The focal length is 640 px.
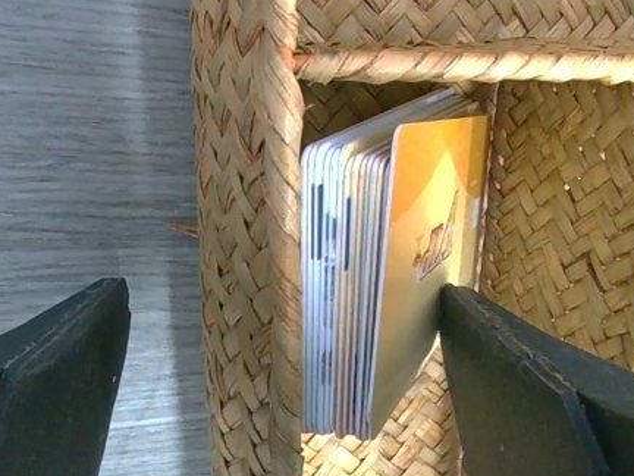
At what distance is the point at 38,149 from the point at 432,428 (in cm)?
14.3

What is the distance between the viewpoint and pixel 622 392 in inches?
3.17

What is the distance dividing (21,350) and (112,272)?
5.9 centimetres

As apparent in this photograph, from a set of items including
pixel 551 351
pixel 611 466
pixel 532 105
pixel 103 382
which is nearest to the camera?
pixel 611 466

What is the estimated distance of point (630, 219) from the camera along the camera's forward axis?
0.14m

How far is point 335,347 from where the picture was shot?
4.68 inches

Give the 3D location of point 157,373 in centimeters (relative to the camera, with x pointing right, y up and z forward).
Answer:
(-4.2, -3.6, 16.8)

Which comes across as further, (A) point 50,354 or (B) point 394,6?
(B) point 394,6

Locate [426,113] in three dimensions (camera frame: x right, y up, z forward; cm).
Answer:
(2.3, 2.6, 13.2)

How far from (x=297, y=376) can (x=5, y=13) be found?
95 millimetres

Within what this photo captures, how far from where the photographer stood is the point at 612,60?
4.33 inches

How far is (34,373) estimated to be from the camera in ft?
0.30

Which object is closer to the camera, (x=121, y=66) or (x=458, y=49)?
(x=458, y=49)

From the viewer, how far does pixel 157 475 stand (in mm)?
178

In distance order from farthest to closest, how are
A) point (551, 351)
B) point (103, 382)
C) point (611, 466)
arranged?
point (103, 382), point (551, 351), point (611, 466)

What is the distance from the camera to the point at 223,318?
12.8cm

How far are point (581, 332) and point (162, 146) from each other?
0.11m

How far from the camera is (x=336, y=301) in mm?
116

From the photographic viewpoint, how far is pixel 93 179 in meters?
0.14

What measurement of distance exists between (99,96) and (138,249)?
0.04 meters

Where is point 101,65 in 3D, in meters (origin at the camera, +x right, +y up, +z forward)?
(-0.048, 0.038, 0.137)

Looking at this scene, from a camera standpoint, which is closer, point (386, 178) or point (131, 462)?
point (386, 178)
